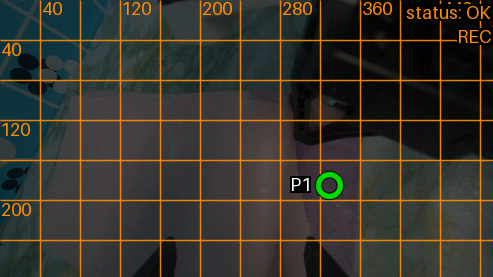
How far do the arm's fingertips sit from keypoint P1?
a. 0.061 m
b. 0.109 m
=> b
